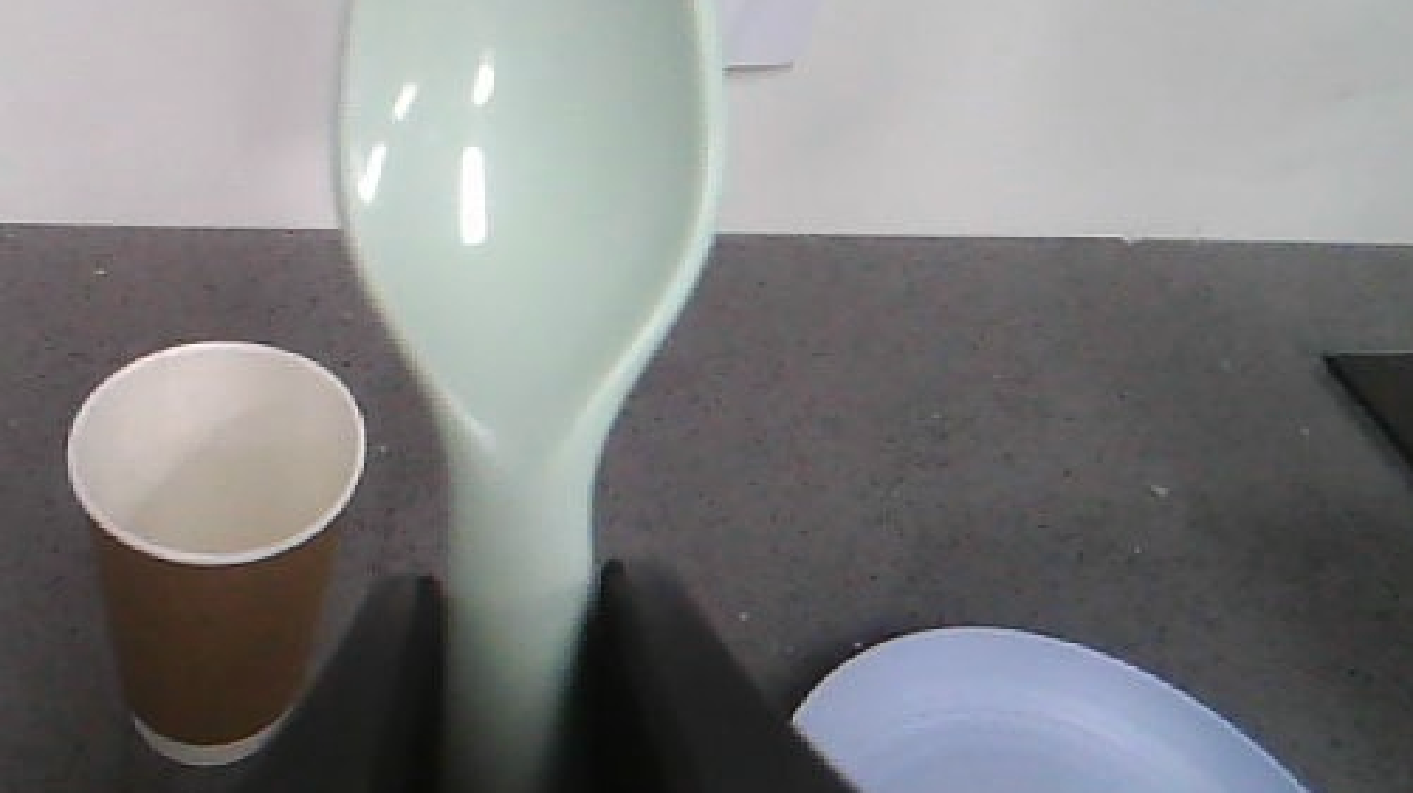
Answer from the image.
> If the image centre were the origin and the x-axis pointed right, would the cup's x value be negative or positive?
negative
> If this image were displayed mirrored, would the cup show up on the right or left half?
right
